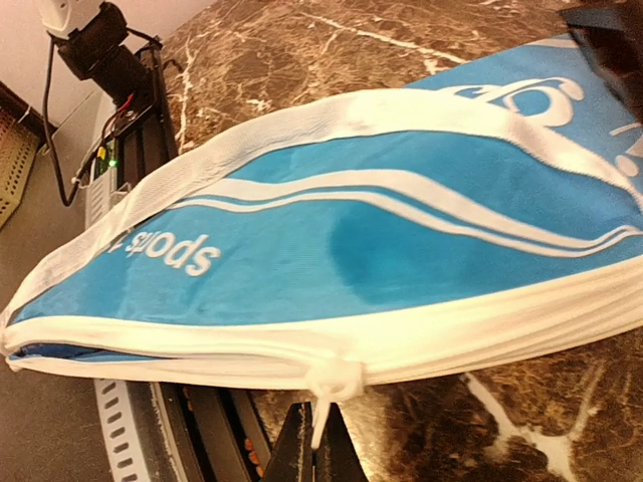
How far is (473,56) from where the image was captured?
0.666ft

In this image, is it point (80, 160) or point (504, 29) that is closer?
point (504, 29)

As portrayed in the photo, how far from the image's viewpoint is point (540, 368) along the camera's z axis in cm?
11.7

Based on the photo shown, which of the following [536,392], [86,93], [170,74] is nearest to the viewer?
[536,392]

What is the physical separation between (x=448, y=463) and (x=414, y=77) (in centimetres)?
23.0

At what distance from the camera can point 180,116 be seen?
315 millimetres

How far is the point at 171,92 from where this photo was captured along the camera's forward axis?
0.355 metres

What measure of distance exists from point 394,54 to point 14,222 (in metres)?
0.616

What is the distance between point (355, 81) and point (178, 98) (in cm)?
21.0

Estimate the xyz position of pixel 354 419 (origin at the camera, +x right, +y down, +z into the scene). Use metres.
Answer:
(0.019, 0.079, 0.139)

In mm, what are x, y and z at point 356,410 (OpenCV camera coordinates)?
(20, 75, 141)

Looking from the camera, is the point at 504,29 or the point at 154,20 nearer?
the point at 504,29

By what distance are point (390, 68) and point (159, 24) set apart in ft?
1.693

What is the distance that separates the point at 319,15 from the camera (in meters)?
0.306

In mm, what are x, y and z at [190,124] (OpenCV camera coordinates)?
(-115, -111, 299)

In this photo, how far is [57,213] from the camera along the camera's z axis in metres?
0.351

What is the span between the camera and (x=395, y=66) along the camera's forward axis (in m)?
0.227

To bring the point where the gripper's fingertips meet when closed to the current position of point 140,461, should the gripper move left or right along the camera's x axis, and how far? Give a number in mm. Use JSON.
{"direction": "left", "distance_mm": 107}

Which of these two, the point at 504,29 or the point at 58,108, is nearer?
the point at 504,29

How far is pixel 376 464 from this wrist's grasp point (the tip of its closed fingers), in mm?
62

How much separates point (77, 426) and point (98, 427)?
31 millimetres

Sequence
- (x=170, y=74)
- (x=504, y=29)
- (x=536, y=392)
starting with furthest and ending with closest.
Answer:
1. (x=170, y=74)
2. (x=504, y=29)
3. (x=536, y=392)

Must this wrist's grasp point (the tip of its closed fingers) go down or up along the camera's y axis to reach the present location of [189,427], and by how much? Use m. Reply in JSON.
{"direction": "down", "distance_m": 0.053}

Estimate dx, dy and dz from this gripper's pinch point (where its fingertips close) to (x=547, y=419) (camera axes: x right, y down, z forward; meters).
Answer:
(0.097, 0.021, 0.013)

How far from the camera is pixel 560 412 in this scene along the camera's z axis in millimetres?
105

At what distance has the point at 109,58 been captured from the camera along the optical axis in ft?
1.074

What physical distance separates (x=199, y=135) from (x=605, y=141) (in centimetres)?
29.3
